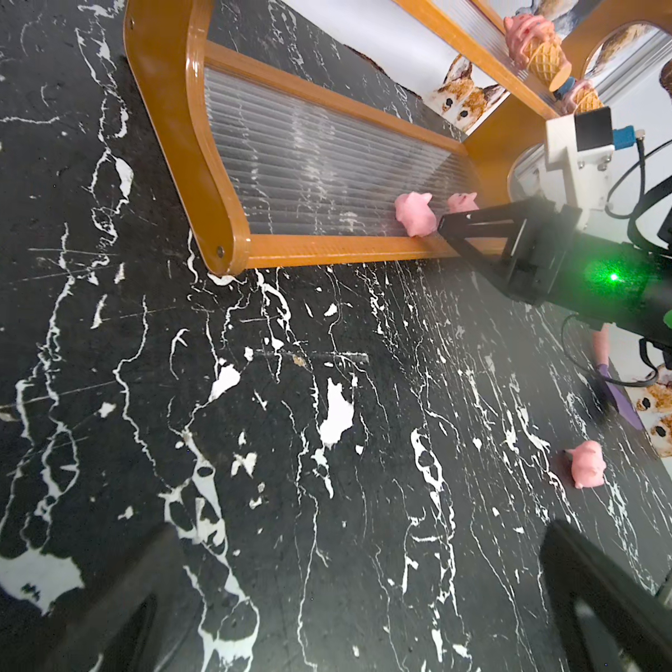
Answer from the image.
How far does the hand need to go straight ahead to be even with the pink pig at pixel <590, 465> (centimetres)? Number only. 22.8
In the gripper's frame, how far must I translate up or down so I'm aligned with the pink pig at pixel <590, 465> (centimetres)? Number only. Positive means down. 21.0
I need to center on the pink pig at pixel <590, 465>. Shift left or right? right
